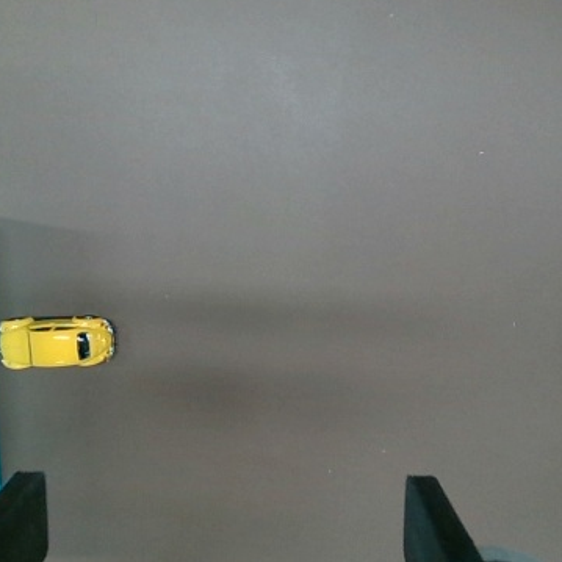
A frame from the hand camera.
What's the lateral misalignment of the yellow beetle car at pixel (33, 342) relative to the jaws? Answer in m.
left: 0.205
Ignoring left-right and up-down, how far ahead of the fingers along the tool axis is the yellow beetle car at pixel (33, 342)? Answer in m. Leave out the unit.
0.390
